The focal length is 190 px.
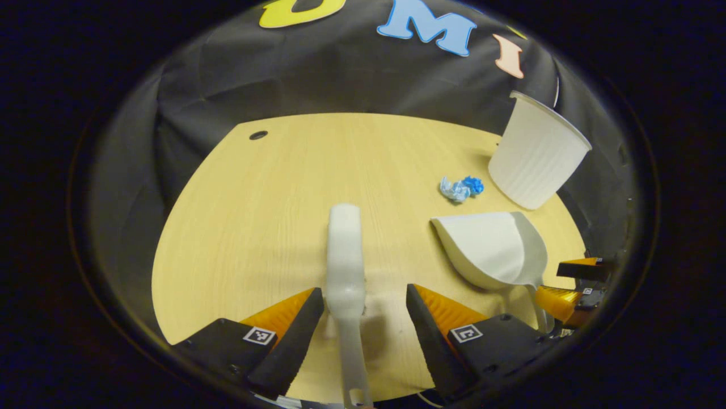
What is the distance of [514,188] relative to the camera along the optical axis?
0.976 ft

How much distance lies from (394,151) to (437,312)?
0.384m

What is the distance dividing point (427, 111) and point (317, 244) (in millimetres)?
648

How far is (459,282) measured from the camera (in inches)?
8.13

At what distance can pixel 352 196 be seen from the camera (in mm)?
298

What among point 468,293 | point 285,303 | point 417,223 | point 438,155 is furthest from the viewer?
point 438,155

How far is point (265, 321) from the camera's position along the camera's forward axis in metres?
0.079

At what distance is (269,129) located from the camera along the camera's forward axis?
459 mm

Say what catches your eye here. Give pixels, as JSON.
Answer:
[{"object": "broom", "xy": [346, 267]}]

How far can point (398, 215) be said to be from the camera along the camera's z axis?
0.282 m

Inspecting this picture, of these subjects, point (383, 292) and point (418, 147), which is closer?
point (383, 292)

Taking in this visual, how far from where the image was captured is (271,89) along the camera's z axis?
0.422 m

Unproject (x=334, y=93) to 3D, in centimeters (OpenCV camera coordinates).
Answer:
(-9.3, -42.4, 48.3)

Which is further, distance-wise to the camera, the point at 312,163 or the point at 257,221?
the point at 312,163

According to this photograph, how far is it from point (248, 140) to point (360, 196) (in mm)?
403

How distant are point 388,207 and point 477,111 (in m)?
0.680

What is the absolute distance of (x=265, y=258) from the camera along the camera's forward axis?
0.693ft

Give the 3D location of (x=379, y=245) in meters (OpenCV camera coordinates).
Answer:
(0.022, 0.062, 0.244)
